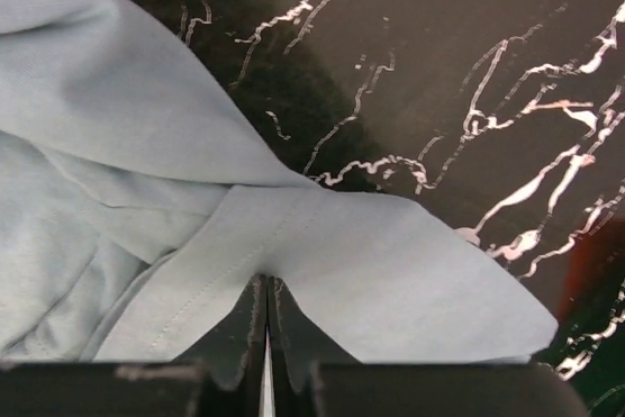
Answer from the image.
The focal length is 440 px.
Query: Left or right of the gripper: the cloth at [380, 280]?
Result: Right.
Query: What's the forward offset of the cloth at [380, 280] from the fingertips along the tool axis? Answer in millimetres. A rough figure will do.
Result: 10 millimeters.
